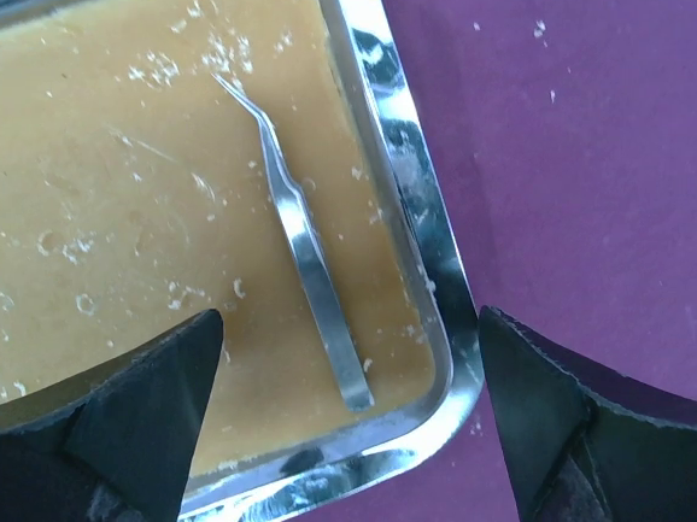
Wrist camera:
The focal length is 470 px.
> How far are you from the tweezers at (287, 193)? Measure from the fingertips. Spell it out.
four centimetres
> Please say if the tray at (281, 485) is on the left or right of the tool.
left
